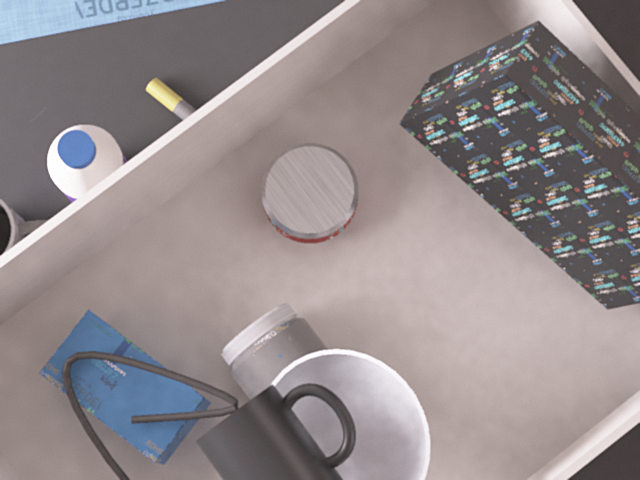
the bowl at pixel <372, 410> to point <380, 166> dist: 0.24 metres
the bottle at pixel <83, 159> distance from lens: 1.22 metres
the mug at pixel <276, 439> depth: 1.15 metres
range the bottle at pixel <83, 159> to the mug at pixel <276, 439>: 0.27 metres
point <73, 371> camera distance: 1.27 metres
